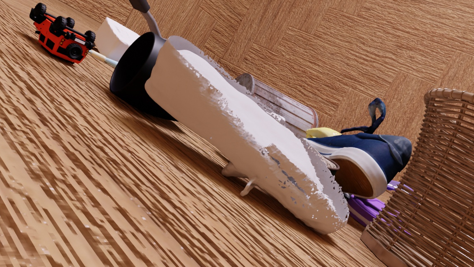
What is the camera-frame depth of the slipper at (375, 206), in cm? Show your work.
Edge pixels: (345, 196), (399, 182)
Physical size parallel to the image plane ≈ 9.9 cm
Size in pixels = sqrt((399 - 345)^2 + (196 - 182)^2) = 56 px
Focal length ≈ 380 px
Depth = focal length * physical size / size in pixels = 380 * 9.9 / 56 = 67.2 cm
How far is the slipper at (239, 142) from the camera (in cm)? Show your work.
Edge pixels: (154, 64), (342, 226)
Physical size parallel to the image plane ≈ 24.4 cm
Size in pixels = sqrt((342 - 154)^2 + (226 - 64)^2) = 248 px
Depth = focal length * physical size / size in pixels = 380 * 24.4 / 248 = 37.4 cm
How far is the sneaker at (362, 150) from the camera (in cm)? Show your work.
Edge pixels: (322, 127), (371, 199)
Physical size parallel to the image plane ≈ 14.9 cm
Size in pixels = sqrt((371 - 322)^2 + (199 - 127)^2) = 87 px
Depth = focal length * physical size / size in pixels = 380 * 14.9 / 87 = 65.1 cm
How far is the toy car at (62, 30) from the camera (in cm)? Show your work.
Edge pixels: (29, 14), (94, 46)
Physical size parallel to the image plane ≈ 9.3 cm
Size in pixels = sqrt((94 - 29)^2 + (46 - 14)^2) = 72 px
Depth = focal length * physical size / size in pixels = 380 * 9.3 / 72 = 49.1 cm
